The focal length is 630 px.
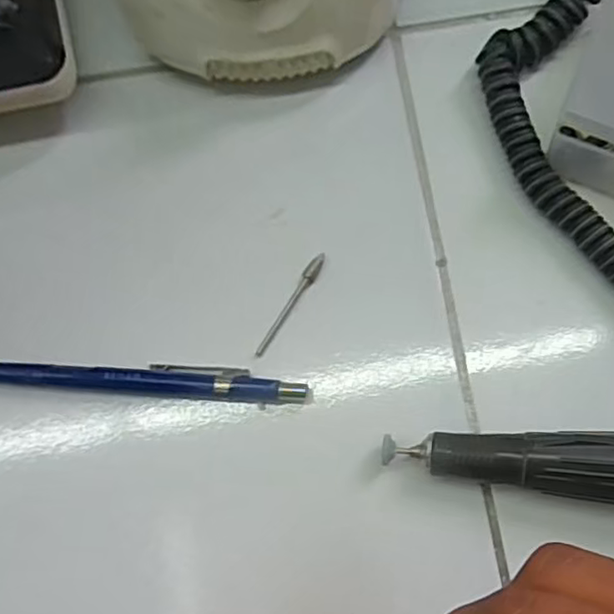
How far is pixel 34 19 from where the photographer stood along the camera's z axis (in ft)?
0.815

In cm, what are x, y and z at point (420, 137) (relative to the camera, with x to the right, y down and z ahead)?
(4.9, -6.4, 26.4)

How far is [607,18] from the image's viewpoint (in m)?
0.236

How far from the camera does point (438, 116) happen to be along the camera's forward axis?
0.266 meters

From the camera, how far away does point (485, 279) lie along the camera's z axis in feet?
0.798

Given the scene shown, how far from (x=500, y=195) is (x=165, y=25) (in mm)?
132

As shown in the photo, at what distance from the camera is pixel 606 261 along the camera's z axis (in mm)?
226

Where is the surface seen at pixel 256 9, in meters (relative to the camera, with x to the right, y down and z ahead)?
(-0.012, -0.097, 0.248)

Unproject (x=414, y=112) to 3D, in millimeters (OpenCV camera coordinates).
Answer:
(47, -74, 267)

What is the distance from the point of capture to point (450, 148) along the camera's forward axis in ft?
0.856

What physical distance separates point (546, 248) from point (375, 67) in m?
0.099

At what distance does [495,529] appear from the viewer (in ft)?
0.700

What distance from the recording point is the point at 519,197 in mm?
250

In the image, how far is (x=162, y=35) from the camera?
0.262 m
